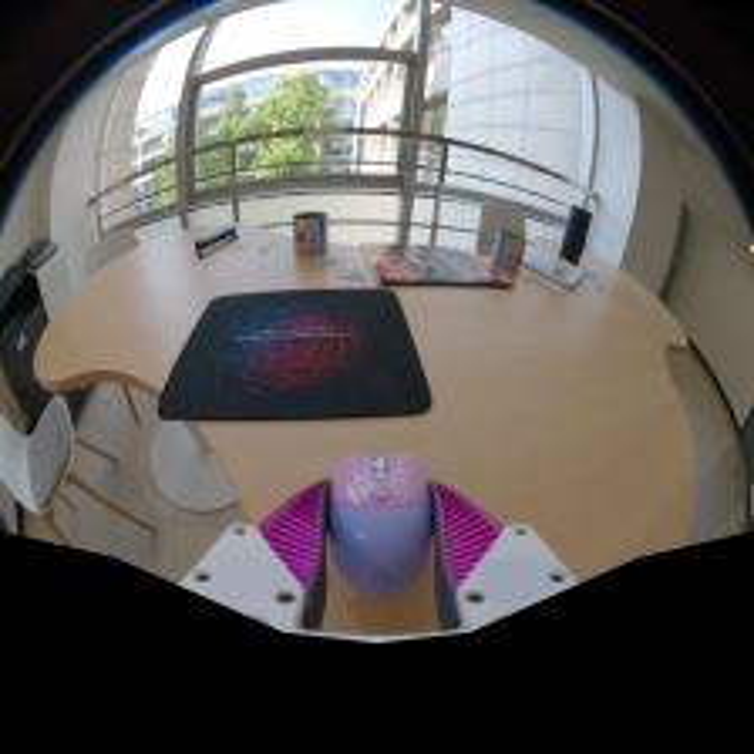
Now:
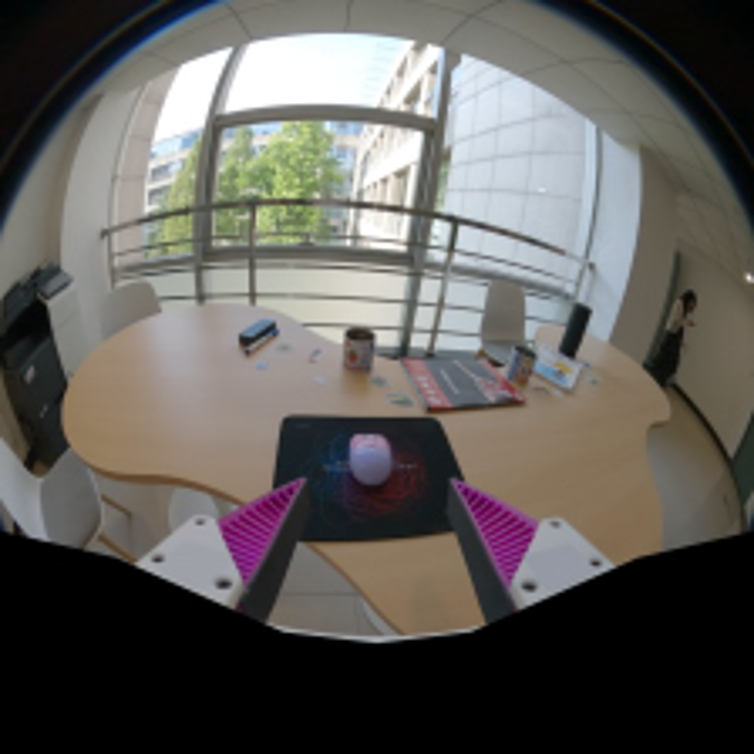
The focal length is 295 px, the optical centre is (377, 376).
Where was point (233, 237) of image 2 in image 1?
[217, 177]
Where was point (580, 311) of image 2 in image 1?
[579, 213]
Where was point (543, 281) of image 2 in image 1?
[546, 206]
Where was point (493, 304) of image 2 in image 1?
[487, 220]
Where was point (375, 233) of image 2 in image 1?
[363, 158]
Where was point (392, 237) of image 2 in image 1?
[381, 160]
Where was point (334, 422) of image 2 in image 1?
[267, 297]
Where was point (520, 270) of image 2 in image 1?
[520, 195]
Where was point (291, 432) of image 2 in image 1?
[215, 309]
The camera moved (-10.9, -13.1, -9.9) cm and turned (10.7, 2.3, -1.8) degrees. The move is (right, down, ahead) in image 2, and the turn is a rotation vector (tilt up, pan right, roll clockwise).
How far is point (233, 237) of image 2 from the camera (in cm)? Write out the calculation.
Same point in image 1: (217, 177)
Lens distortion: too large to triangulate
Estimated depth ≈ 161.7 cm
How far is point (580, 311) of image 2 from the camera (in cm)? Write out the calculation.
Same point in image 1: (579, 213)
Lens distortion: too large to triangulate
Estimated depth ≈ 88.1 cm
